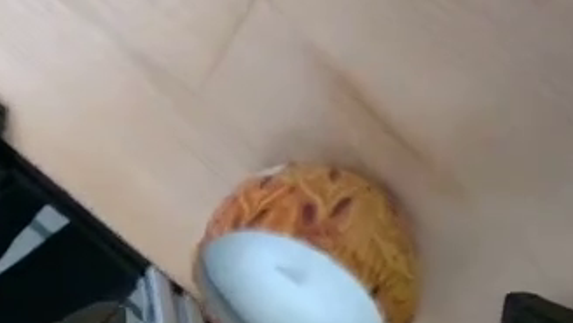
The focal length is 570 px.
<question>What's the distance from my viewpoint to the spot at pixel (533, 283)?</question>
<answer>Around 5.6 inches.</answer>
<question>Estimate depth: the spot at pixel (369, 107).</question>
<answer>Around 5.3 inches.</answer>
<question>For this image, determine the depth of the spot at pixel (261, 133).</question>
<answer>Around 6.1 inches.</answer>
